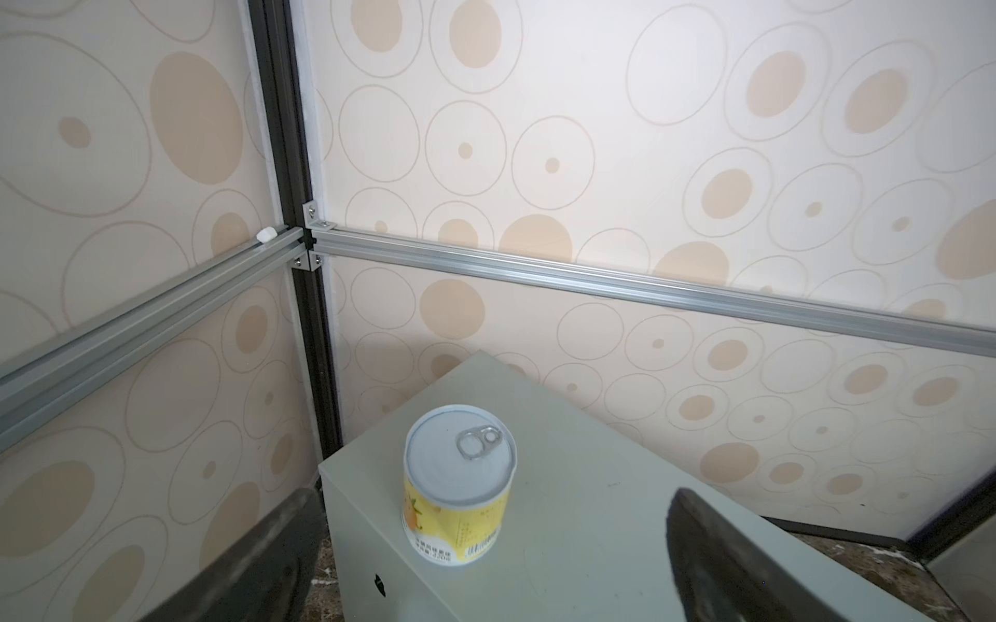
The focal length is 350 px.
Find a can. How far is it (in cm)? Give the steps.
Pixel: (461, 461)
Edges: (404, 484), (510, 486)
Apparent span = sqrt((510 - 404)^2 + (486 - 484)^2) = 106 px
Physical span: about 6.4 cm
Distance = focal length * physical span / apparent span = 350 * 6.4 / 106 = 21.1 cm
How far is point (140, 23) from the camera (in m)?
0.268
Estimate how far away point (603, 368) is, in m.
0.594
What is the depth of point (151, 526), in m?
0.337
